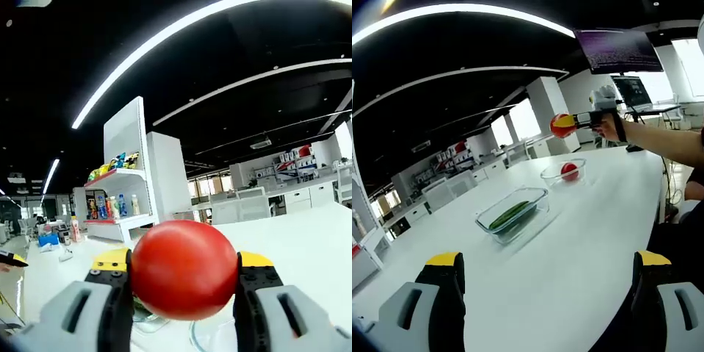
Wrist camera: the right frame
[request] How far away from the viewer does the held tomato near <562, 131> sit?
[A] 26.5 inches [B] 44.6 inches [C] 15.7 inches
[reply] C
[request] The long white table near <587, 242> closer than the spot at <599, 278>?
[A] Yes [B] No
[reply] B
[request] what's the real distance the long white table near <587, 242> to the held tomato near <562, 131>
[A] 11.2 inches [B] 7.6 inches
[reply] A
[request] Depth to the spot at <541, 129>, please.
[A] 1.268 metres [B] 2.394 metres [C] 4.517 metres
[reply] C
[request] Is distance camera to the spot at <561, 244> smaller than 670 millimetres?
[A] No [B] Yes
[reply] B
